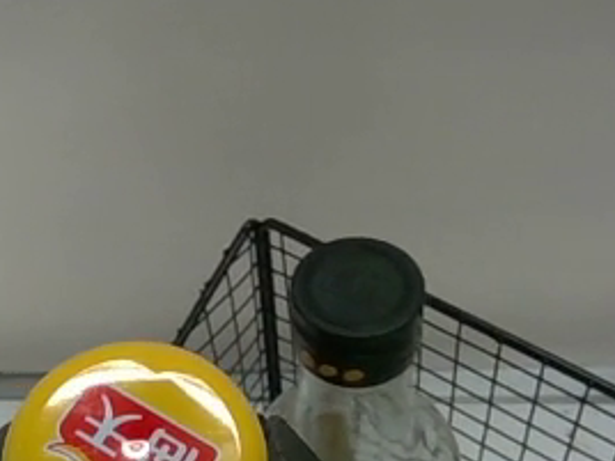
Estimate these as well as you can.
Of the two, the surface at (221, 404) and the surface at (67, 258), which is closest to the camera? Reply in plain English. -> In the comparison between the surface at (221, 404) and the surface at (67, 258), the closer to the camera is the surface at (221, 404).
Could you work out the distance between the surface at (109, 111) and the surface at (221, 404), in cm? No need to be exact. Reply in plain English. -> The distance of the surface at (109, 111) from the surface at (221, 404) is about 34 cm.
please estimate depth for the surface at (519, 102)
I need it in cm. No need to be exact. Reply in plain English. -> Measured from the camera, the surface at (519, 102) is 43 cm away.
